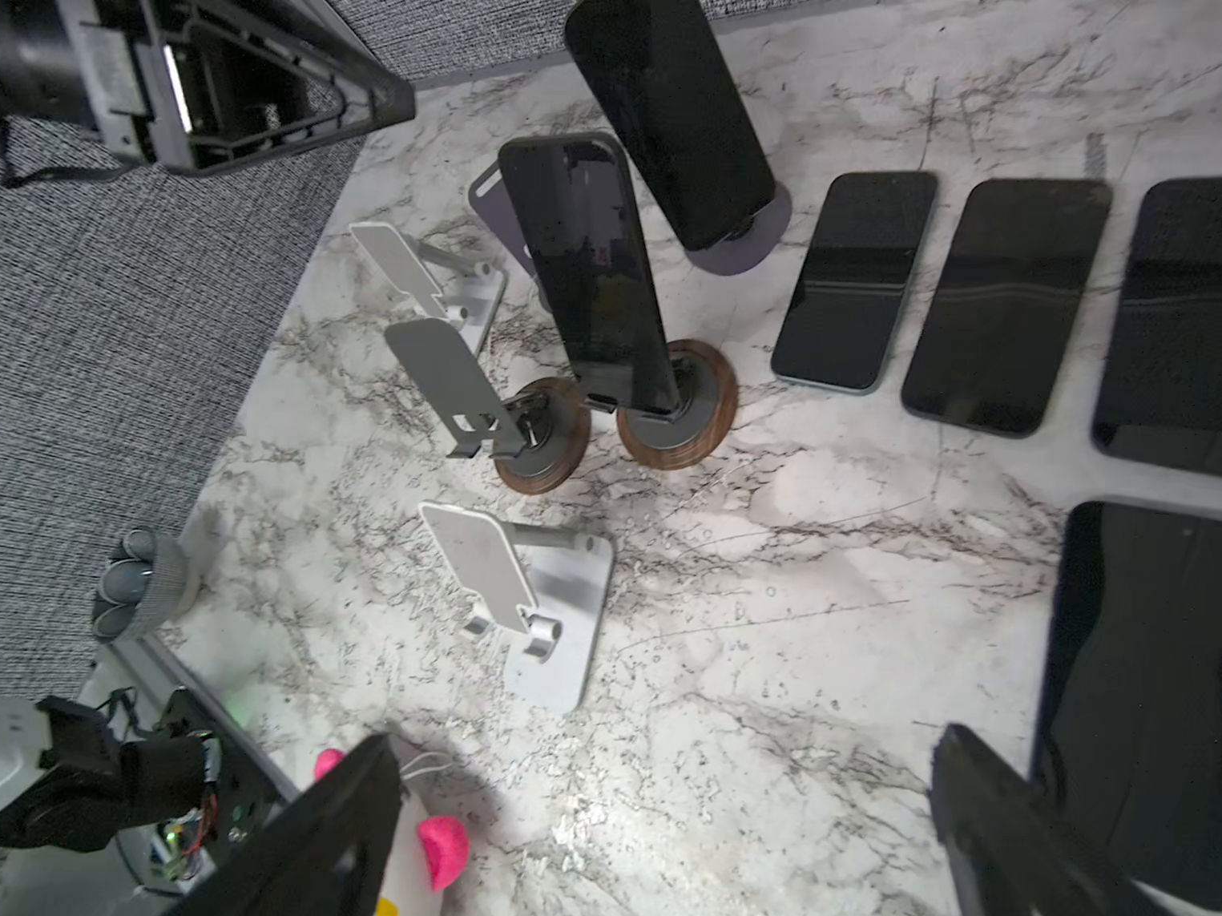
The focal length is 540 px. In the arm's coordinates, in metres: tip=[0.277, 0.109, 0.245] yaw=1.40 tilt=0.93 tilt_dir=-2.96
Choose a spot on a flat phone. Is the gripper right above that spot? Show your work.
Flat phone: pixel (1156, 700)
Where the gripper would land: (824, 714)
Error right in the image ≈ 0.141 m
Error up in the image ≈ 0.006 m
Image right, in the arm's axes = (cos(yaw), sin(yaw)) = (cos(1.40), sin(1.40)) = (0.170, 0.985)
Image up, in the arm's axes = (-sin(yaw), cos(yaw)) = (-0.985, 0.170)
Move = error right × image right + error up × image up = 0.141 × (0.170, 0.985) + 0.006 × (-0.985, 0.170) = (0.018, 0.140) m
Goal = tip + move = (0.277, 0.109) + (0.018, 0.140) = (0.295, 0.249) m
Distance to move = √(0.018² + 0.140²) = 0.141 m
Lined up (within 0.02 m)? 0.141 ≥ 0.02, so no
